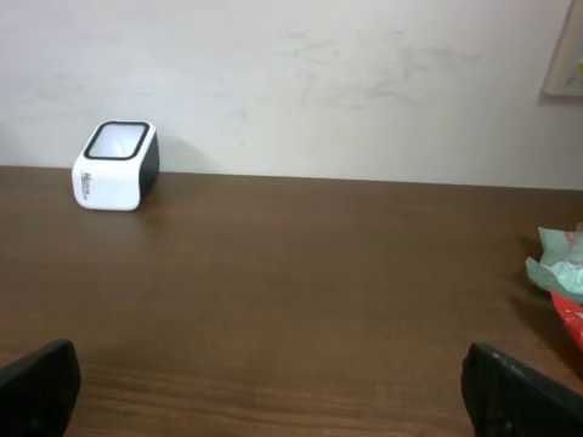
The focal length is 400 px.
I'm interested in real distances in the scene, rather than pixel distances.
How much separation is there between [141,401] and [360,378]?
6.35 inches

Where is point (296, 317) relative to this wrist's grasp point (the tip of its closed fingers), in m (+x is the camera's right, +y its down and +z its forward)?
(0.010, 0.054, 0.261)

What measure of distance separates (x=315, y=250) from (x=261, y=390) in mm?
194

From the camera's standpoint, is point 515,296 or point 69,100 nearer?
point 515,296

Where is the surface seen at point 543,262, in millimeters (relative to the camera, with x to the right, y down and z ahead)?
(242, 43, 391)

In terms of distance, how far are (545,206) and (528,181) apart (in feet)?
0.23

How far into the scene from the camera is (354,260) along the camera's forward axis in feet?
1.44

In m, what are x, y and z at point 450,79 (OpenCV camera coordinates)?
(0.222, -0.195, 0.564)

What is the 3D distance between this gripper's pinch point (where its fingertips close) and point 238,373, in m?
0.22

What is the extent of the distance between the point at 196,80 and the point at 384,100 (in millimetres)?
277

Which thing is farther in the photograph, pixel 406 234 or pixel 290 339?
pixel 406 234

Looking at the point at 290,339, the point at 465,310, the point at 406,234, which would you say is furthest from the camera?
the point at 406,234

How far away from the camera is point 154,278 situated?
39.5 cm

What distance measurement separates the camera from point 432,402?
28.7 centimetres

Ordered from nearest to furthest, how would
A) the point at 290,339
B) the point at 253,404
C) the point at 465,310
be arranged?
the point at 253,404
the point at 290,339
the point at 465,310

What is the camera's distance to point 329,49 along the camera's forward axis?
55.0 cm

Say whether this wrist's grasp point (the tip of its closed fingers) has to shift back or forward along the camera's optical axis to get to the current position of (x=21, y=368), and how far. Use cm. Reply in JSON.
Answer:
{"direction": "back", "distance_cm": 2.2}

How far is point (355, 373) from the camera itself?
305mm

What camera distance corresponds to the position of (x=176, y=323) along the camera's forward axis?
1.121ft

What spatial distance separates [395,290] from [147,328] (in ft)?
0.78

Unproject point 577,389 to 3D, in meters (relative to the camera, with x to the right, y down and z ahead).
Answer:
(0.212, 0.127, 0.304)

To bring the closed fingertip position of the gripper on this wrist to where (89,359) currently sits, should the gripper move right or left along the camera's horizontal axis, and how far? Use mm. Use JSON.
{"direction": "left", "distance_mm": 154}

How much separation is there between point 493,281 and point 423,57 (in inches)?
12.52

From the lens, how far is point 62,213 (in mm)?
504

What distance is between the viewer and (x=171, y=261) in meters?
0.42

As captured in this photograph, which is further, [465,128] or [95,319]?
[465,128]

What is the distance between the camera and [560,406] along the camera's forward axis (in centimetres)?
6.7
